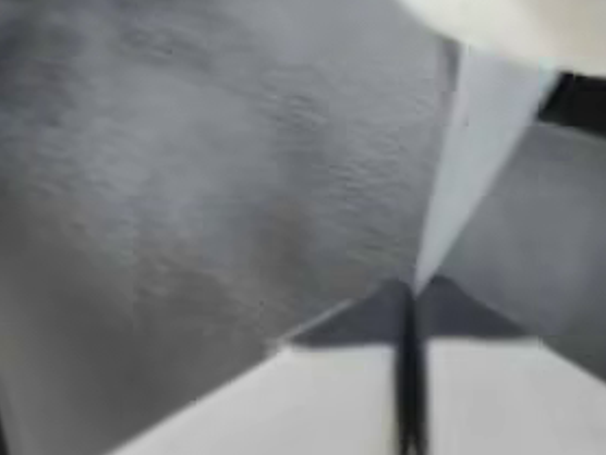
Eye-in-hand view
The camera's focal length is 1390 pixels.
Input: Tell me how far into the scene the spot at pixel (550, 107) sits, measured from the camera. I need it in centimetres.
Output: 17.4 centimetres
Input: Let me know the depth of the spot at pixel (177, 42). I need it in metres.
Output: 0.307 metres
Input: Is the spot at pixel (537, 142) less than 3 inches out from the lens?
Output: no
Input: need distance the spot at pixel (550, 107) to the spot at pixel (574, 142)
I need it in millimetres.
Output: 6 millimetres
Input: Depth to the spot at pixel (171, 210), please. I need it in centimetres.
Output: 33.1 centimetres
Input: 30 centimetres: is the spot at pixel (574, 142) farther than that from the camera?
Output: no
